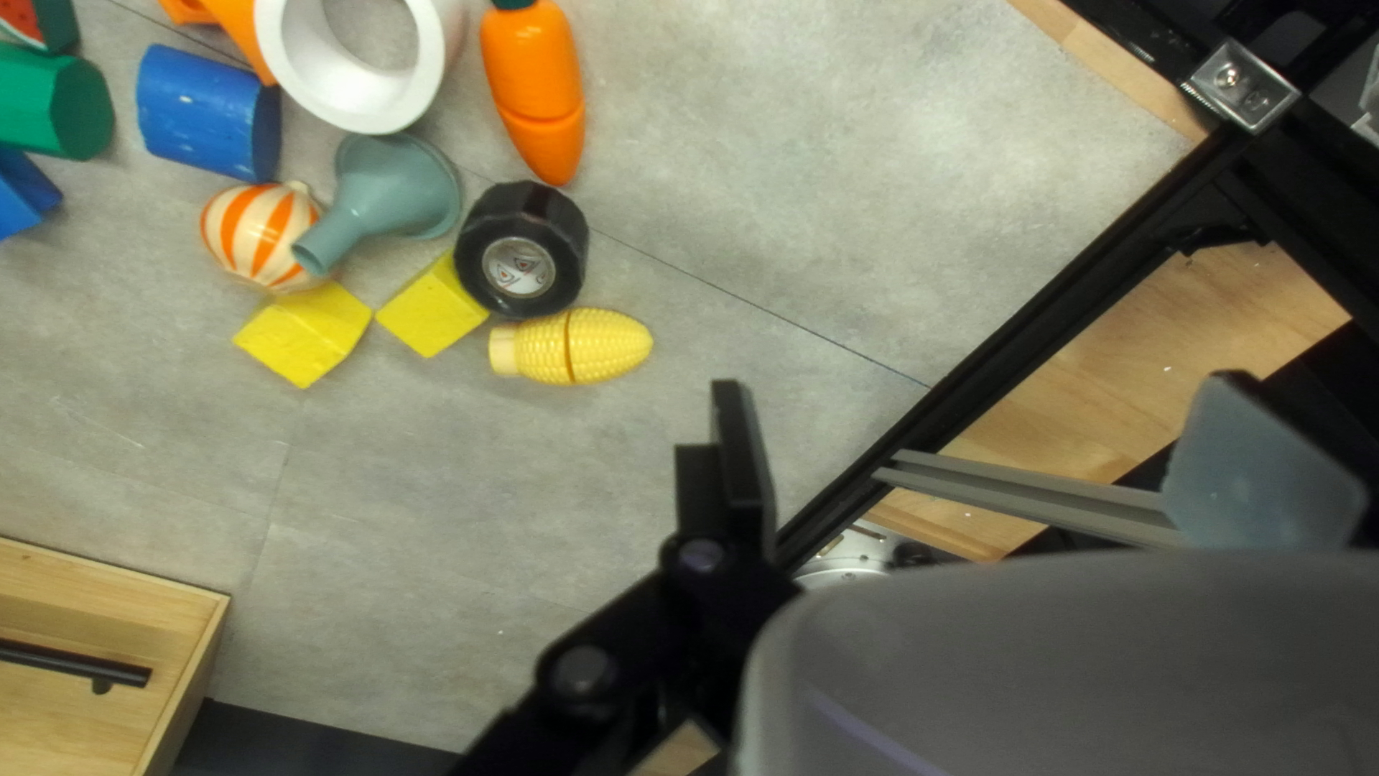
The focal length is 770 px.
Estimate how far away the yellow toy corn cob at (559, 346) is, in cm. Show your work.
Physical size ≈ 8.0 cm
Edges: (489, 350), (652, 343)
Size in pixels = √((652 - 489)² + (350 - 343)²) = 163 px
Distance from the camera = focal length × physical size / size in pixels = 770 × 8.0 / 163 = 37.8 cm
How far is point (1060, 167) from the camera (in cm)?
33.1
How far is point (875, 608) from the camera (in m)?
0.078
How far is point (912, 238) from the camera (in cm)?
35.7
